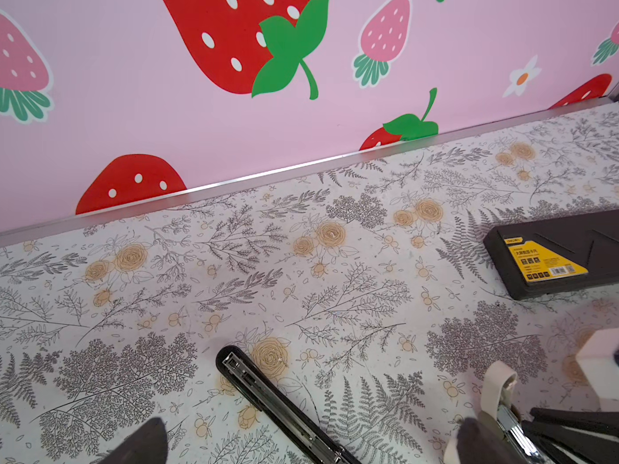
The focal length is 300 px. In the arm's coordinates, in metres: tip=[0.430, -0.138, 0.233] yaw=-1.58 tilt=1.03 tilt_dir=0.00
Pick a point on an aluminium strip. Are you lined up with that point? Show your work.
Aluminium strip: pixel (268, 177)
Where the gripper would land if lowered straight down: (313, 455)
Offset right in the image ≈ -0.068 m
Offset up in the image ≈ 0.346 m
Image right, in the arm's axes = (cos(yaw), sin(yaw)) = (cos(-1.58), sin(-1.58)) = (-0.009, -1.000)
Image up, in the arm's axes = (-sin(yaw), cos(yaw)) = (1.000, -0.009)
Move = offset right * image right + offset up * image up = -0.068 * (-0.009, -1.000) + 0.346 * (1.000, -0.009) = (0.347, 0.065) m
Target = tip + move = (0.430, -0.138) + (0.347, 0.065) = (0.777, -0.073) m
Distance to move = sqrt(0.347^2 + 0.065^2) = 0.353 m
Lined up (within 0.02 m)? 0.353 >= 0.02, so no
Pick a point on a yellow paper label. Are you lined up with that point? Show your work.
Yellow paper label: pixel (540, 264)
Where the gripper would land if lowered straight down: (313, 455)
Offset right in the image ≈ 0.273 m
Offset up in the image ≈ 0.182 m
Image right, in the arm's axes = (cos(yaw), sin(yaw)) = (cos(-1.58), sin(-1.58)) = (-0.009, -1.000)
Image up, in the arm's axes = (-sin(yaw), cos(yaw)) = (1.000, -0.009)
Move = offset right * image right + offset up * image up = 0.273 * (-0.009, -1.000) + 0.182 * (1.000, -0.009) = (0.180, -0.275) m
Target = tip + move = (0.430, -0.138) + (0.180, -0.275) = (0.610, -0.413) m
Distance to move = sqrt(0.180^2 + (-0.275)^2) = 0.329 m
Lined up (within 0.02 m)? 0.329 >= 0.02, so no
